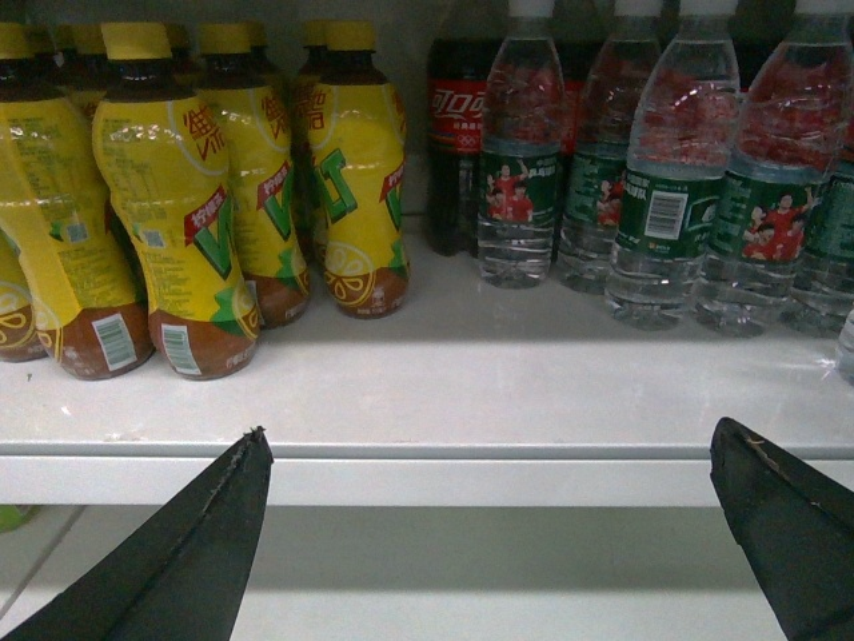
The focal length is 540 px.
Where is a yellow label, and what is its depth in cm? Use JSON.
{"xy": [162, 154], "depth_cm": 27.3}
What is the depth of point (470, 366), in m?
0.370
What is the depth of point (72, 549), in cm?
53.1
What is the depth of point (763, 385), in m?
0.351
